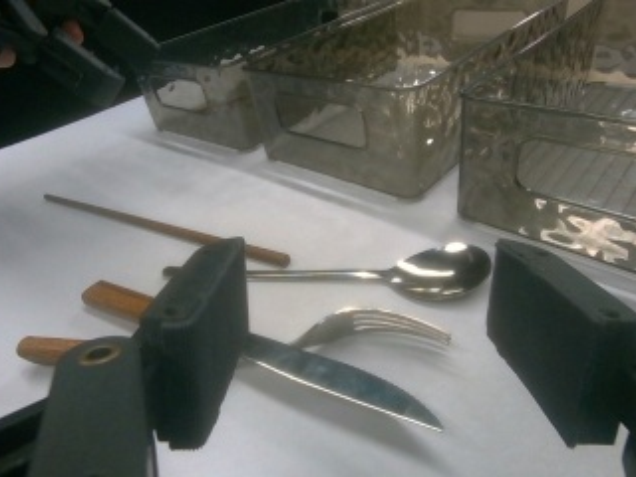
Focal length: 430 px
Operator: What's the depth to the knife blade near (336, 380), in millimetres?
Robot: Somewhere near 169 mm.
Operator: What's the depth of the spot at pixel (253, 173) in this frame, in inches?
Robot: That's 13.9 in.
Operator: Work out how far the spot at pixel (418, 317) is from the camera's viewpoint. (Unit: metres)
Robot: Estimated at 0.209 m.
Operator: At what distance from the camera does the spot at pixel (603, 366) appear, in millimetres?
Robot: The camera is 67 mm from the spot at pixel (603, 366).
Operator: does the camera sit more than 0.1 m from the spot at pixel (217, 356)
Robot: No
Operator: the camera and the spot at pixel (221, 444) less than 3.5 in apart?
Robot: No
